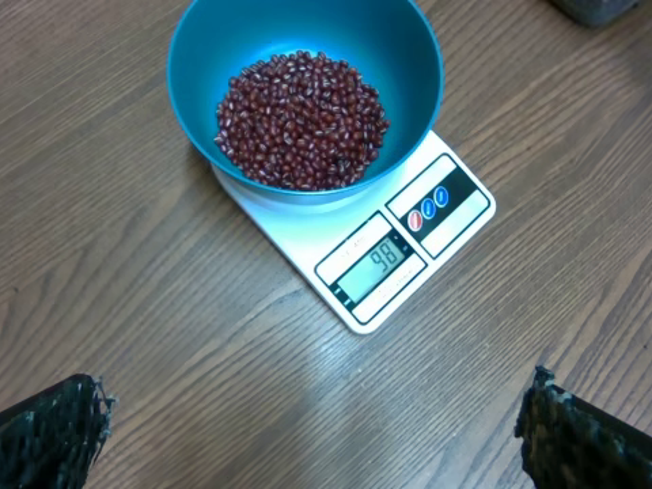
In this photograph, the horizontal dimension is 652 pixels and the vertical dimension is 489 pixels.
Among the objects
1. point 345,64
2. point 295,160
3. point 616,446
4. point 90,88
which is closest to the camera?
point 616,446

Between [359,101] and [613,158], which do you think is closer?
[359,101]

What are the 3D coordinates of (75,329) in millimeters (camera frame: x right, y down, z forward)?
(-183, 62, 315)

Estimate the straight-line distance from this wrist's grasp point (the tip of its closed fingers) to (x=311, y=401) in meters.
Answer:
0.231

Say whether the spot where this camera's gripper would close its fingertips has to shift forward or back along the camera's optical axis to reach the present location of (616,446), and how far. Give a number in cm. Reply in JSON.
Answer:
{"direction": "back", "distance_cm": 2.6}

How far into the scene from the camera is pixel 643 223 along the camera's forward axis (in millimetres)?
365

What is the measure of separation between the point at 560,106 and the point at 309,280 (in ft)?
0.893

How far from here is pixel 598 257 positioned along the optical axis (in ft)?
1.163

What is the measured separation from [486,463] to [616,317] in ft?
0.498

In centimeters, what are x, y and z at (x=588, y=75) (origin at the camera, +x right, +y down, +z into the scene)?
(23.7, -15.3, 40.0)

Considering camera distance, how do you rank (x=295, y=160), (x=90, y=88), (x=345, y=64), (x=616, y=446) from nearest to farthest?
(x=616, y=446) < (x=295, y=160) < (x=345, y=64) < (x=90, y=88)

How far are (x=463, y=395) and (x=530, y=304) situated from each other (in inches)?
3.46

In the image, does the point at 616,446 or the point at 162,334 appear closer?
the point at 616,446

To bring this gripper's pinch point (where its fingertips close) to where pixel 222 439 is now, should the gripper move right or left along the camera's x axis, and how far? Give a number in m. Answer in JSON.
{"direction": "left", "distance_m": 0.069}

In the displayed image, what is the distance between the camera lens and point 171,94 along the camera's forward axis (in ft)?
0.825

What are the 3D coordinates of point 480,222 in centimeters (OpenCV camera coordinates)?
(11.8, -1.7, 34.1)

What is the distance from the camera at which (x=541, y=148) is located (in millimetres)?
377

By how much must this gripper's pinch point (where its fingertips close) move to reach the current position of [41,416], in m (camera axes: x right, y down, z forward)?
(-0.047, -0.004, -0.020)

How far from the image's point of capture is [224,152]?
0.999 feet

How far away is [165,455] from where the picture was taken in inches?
11.72

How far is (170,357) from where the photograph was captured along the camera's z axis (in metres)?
0.314

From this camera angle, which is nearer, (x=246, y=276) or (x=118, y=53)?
(x=246, y=276)

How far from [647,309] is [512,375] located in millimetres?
124

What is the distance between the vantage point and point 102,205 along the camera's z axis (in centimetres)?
34.1

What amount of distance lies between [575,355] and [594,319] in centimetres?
3.3

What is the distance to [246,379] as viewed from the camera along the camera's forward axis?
314 millimetres

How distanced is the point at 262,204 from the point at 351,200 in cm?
6.5
